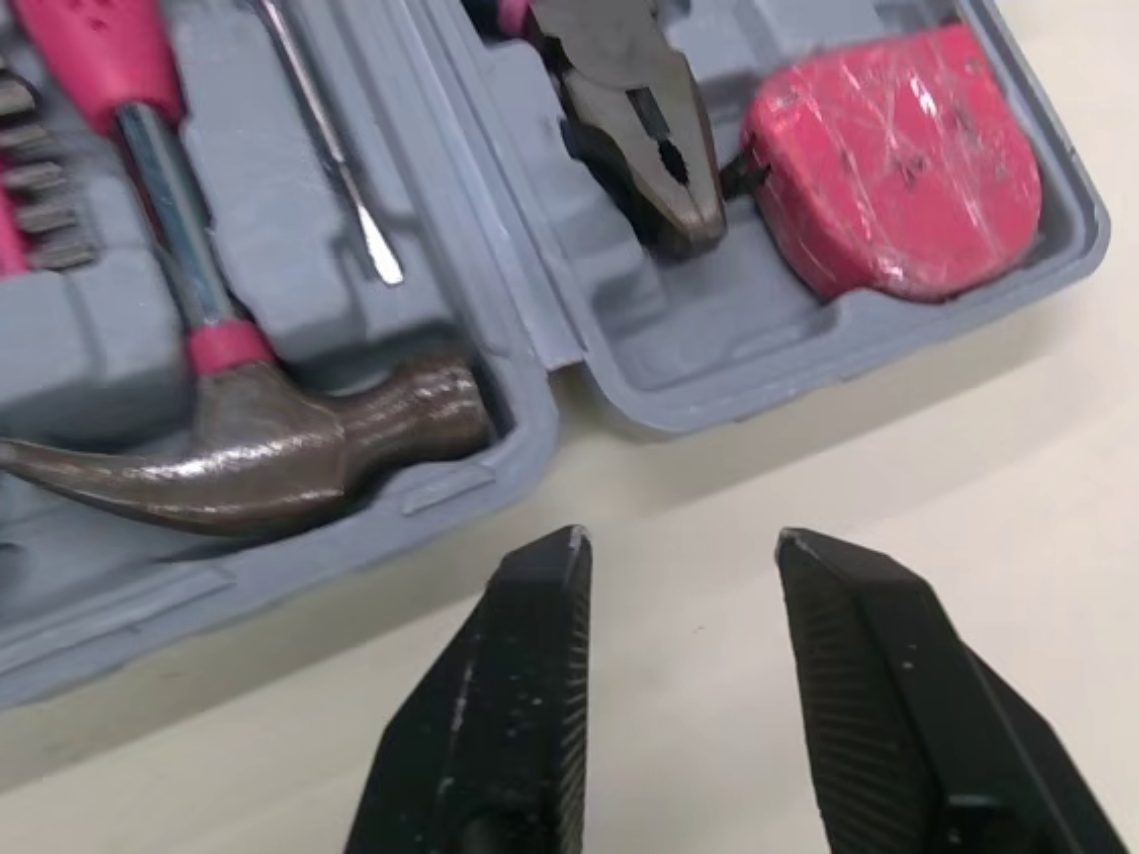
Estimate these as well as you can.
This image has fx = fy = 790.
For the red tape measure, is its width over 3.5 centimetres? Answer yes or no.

yes

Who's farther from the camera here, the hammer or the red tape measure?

the red tape measure

